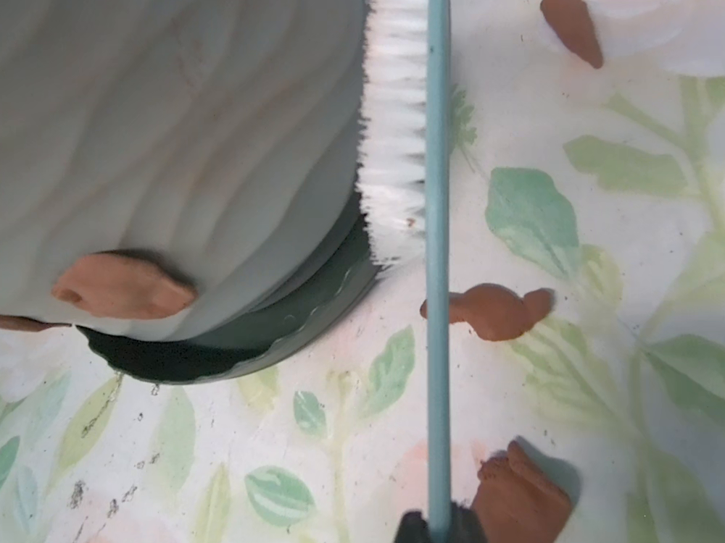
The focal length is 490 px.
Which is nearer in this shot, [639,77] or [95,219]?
[95,219]

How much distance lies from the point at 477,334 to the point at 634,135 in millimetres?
93

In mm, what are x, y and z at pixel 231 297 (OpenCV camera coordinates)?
(-48, 9, 195)

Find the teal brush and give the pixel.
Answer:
(439,284)

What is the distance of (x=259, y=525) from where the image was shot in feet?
0.696

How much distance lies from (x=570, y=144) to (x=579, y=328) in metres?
0.069

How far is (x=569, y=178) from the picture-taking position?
18.1 cm

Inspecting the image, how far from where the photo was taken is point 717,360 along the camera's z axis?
0.467 ft

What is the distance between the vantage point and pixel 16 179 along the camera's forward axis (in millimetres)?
129

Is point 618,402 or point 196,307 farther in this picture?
point 196,307

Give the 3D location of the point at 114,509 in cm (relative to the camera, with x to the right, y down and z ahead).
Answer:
(-11.6, 10.6, 25.6)

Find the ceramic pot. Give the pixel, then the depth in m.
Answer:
(26,63), 0.114 m

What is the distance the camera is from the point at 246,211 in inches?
6.93

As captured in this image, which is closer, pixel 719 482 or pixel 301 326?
pixel 719 482

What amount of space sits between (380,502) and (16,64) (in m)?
0.165

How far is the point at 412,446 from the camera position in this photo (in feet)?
0.612

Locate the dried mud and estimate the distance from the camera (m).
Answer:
[124, 295], 0.161 m

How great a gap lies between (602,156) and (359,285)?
4.32 inches

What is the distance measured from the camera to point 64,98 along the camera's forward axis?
0.403 feet

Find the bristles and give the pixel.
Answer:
(396,103)

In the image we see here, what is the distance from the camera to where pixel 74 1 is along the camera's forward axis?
11.3 centimetres
